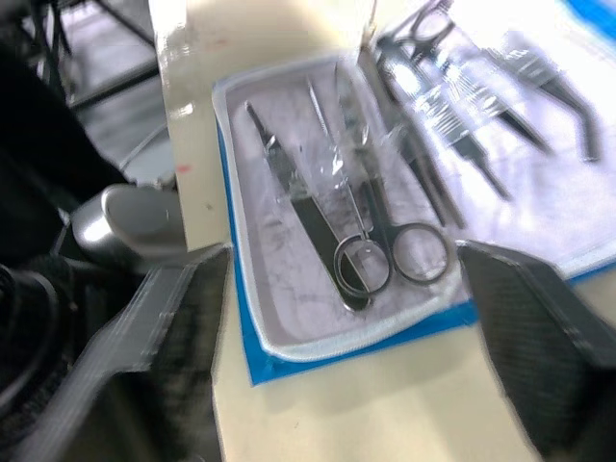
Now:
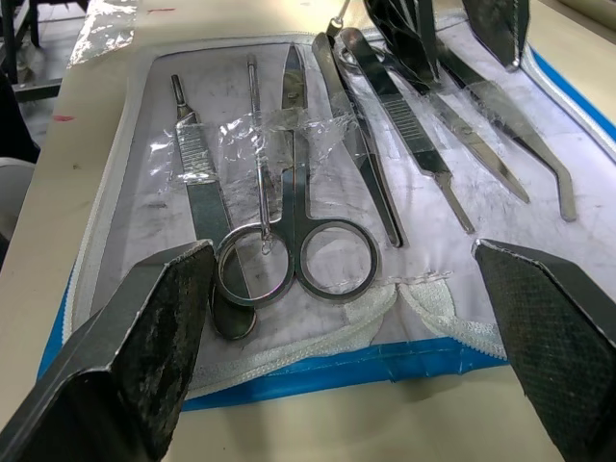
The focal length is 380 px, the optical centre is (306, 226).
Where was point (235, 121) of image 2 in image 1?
[311, 143]
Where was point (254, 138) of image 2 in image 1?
[331, 157]
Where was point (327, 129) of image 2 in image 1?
[385, 143]
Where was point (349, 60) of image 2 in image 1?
[387, 66]
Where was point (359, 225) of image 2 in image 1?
[425, 217]
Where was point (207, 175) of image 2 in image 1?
[303, 192]
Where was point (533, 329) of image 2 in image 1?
on the gripper
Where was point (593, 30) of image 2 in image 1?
out of view
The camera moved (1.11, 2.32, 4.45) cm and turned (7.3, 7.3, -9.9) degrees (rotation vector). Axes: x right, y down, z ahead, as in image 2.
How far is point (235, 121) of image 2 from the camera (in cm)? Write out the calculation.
In image 1: (311, 143)
Lens distortion: small
With the camera's turn undone = (311, 143) rotated by (-7.3, -7.3, 9.9) degrees = (273, 190)
Disparity in y = 190 - 121 = 69 px
Pixels from centre = 190 - 226 = -36 px
Depth = (focal length × move down - pixels from centre × move ahead) / disparity = (380 × 2.32 - (-36) × 4.45) / 69 = (881.6 - (-160.2)) / 69 = 1041.8 / 69 = 15.1 cm
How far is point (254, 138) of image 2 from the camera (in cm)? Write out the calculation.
In image 1: (331, 157)
Lens distortion: small
With the camera's turn undone = (331, 157) rotated by (-7.3, -7.3, 9.9) degrees = (290, 207)
Disparity in y = 207 - 138 = 69 px
Pixels from centre = 207 - 226 = -19 px
Depth = (focal length × move down - pixels from centre × move ahead) / disparity = (380 × 2.32 - (-19) × 4.45) / 69 = (881.6 - (-84.55)) / 69 = 966.15 / 69 = 14.0 cm
